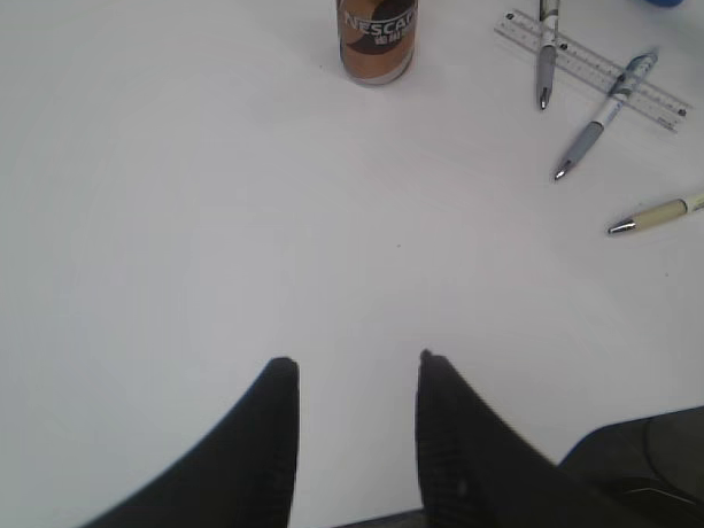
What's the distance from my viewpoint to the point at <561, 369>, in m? Maybe 0.364 meters.
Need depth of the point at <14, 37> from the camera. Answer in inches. About 18.7 inches from the camera.
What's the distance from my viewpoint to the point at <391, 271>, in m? I'd estimate 0.390 meters.
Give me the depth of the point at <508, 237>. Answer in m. The point at <508, 237> sits about 0.397 meters away.
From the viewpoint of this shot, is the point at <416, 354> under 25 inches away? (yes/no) yes
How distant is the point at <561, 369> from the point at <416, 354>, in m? Best guess: 0.091 meters.
